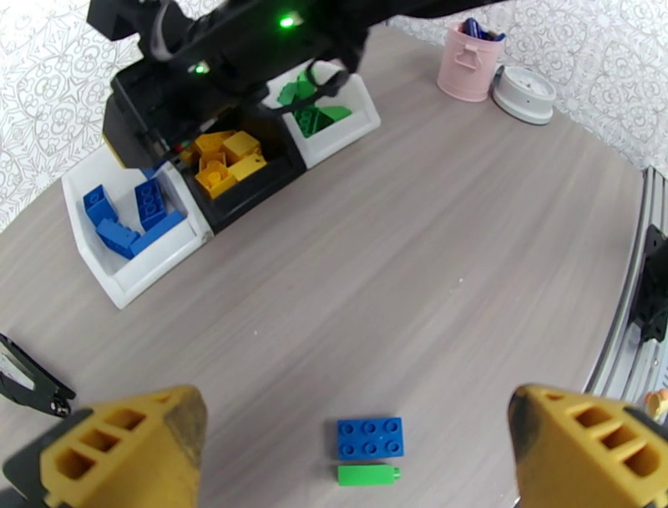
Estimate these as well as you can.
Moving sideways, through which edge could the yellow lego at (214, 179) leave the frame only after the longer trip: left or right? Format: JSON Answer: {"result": "right"}
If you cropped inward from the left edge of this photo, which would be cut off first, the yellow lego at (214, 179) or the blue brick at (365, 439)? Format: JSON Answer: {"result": "the yellow lego"}
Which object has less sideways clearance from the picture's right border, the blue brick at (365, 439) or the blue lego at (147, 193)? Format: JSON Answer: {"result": "the blue brick"}
